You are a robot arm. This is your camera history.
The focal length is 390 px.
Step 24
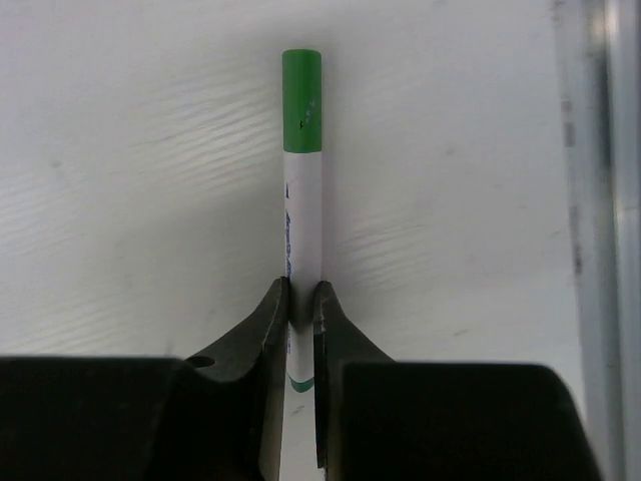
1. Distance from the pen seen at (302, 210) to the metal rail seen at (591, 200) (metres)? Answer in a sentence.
A string stretched from the metal rail seen at (591, 200) to the pen seen at (302, 210) would measure 0.113 metres.
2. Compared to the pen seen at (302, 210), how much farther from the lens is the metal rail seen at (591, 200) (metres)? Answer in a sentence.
From the viewpoint, the metal rail seen at (591, 200) is farther than the pen seen at (302, 210) by approximately 0.022 metres.
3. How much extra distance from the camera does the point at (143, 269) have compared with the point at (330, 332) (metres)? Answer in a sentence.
Compared with the point at (330, 332), the point at (143, 269) is farther from the lens by 0.052 metres.
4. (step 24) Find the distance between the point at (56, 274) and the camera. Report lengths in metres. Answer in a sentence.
From where the picture was taken, the point at (56, 274) is about 0.145 metres away.
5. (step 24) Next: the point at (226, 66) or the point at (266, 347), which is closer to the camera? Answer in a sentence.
Between the point at (226, 66) and the point at (266, 347), the one more in the foreground is the point at (266, 347).
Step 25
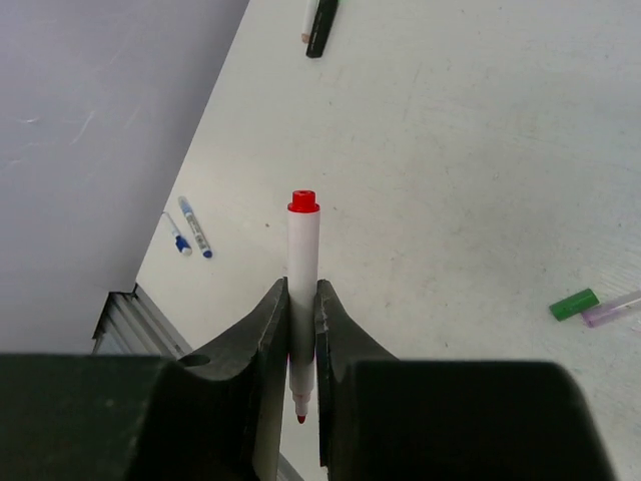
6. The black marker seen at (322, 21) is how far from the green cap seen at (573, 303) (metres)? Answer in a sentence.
The green cap seen at (573, 303) and the black marker seen at (322, 21) sit about 0.430 metres from each other.
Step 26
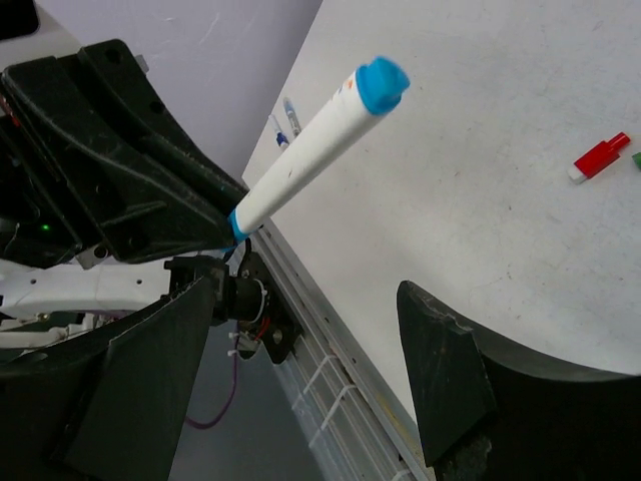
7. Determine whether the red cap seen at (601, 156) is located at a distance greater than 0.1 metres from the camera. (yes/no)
yes
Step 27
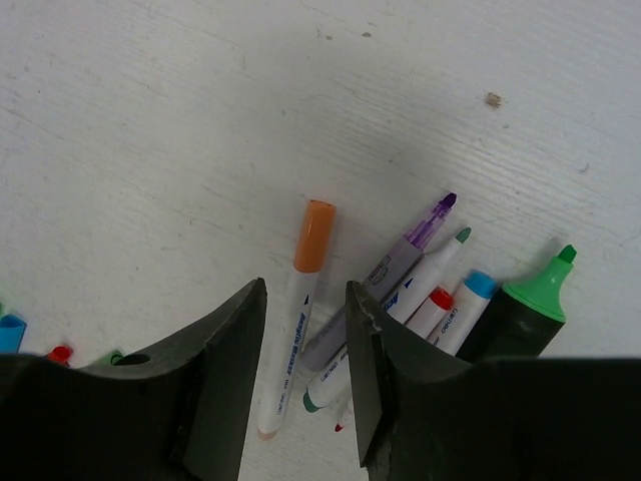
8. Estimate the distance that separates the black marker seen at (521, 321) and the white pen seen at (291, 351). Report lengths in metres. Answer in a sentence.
The black marker seen at (521, 321) and the white pen seen at (291, 351) sit about 0.102 metres from each other.
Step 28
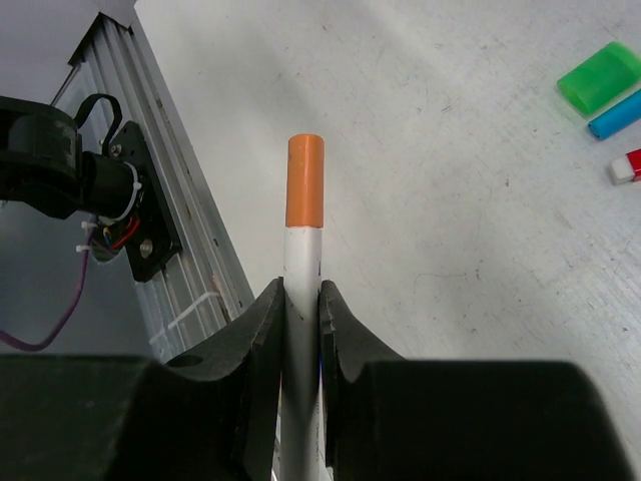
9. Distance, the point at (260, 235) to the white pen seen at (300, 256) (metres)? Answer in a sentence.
The vector from the point at (260, 235) to the white pen seen at (300, 256) has a length of 0.215 metres.
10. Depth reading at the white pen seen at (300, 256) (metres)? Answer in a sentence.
The camera sees the white pen seen at (300, 256) at a depth of 0.125 metres.
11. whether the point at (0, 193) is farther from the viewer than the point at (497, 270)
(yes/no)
yes
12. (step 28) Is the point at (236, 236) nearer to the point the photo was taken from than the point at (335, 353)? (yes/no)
no
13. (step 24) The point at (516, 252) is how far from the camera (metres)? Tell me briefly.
The depth at the point at (516, 252) is 0.151 metres.
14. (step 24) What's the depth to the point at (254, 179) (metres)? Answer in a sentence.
The camera sees the point at (254, 179) at a depth of 0.137 metres.
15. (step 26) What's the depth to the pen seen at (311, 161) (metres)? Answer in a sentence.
The pen seen at (311, 161) has a depth from the camera of 0.111 metres.
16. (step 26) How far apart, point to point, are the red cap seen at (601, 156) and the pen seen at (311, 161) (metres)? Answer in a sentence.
As the crow flies, the red cap seen at (601, 156) to the pen seen at (311, 161) is 0.256 metres.
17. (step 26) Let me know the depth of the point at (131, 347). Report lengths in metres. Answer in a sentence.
The distance from the camera to the point at (131, 347) is 0.088 metres.
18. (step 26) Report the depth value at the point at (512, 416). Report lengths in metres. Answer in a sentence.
Seen from the camera, the point at (512, 416) lies at a depth of 0.063 metres.
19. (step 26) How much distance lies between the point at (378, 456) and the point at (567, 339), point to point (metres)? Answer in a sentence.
The point at (378, 456) and the point at (567, 339) are 0.212 metres apart.
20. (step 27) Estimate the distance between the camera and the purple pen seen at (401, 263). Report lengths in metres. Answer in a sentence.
The depth of the purple pen seen at (401, 263) is 0.167 metres.
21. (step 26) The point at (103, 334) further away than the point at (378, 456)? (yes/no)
no
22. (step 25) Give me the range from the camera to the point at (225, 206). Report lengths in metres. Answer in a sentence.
The z-distance from the camera to the point at (225, 206) is 0.566 metres.
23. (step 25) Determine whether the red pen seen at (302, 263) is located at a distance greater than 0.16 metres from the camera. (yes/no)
no
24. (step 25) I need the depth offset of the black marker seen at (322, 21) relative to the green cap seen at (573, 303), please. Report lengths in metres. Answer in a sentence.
Subtracting the depth of the green cap seen at (573, 303) from that of the black marker seen at (322, 21) gives 0.213 metres.
